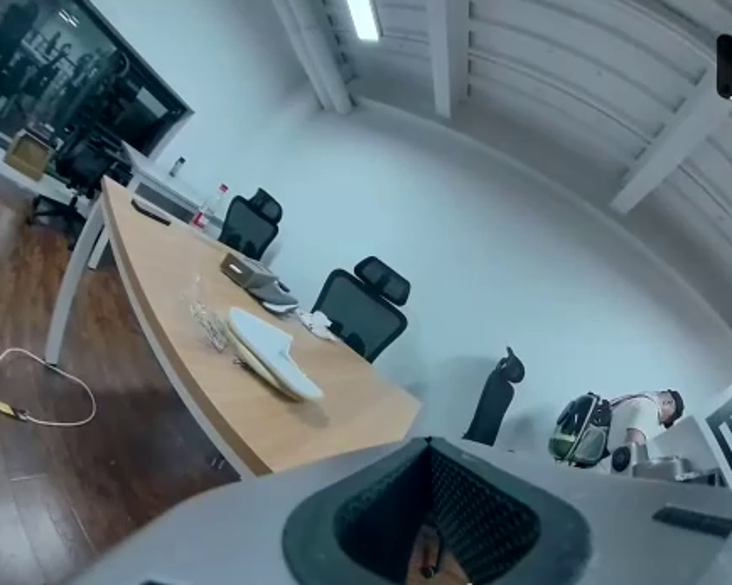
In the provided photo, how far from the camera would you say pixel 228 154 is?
2589mm

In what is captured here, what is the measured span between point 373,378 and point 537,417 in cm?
138.5

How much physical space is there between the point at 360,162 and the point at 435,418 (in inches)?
89.70

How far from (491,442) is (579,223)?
1788mm

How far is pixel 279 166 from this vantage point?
2609 mm

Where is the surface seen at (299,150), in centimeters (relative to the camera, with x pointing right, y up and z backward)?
(-73.7, 148.4, -257.9)

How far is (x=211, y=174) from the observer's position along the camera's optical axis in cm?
256.5

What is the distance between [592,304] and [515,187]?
1115mm

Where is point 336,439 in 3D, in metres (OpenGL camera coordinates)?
(-0.055, -0.234, -0.378)

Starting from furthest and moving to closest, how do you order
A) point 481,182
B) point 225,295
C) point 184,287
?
point 481,182
point 225,295
point 184,287

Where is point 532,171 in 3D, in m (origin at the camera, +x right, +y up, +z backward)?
(1.282, 1.024, -1.689)

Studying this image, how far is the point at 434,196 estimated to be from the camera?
197.9cm

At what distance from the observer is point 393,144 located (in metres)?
2.237

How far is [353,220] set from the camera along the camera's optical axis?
2.167 m

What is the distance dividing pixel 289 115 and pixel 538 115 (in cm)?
253.3

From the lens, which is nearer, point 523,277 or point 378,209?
point 523,277

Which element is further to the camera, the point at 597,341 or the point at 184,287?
the point at 597,341

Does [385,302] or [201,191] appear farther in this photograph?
[201,191]

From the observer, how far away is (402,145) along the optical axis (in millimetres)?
2203

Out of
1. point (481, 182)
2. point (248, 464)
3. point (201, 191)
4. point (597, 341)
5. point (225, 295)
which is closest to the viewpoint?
point (248, 464)

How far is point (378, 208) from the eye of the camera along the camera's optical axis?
2.115 meters

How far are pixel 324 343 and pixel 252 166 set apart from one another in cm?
266.9

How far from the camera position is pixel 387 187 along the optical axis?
2136 mm
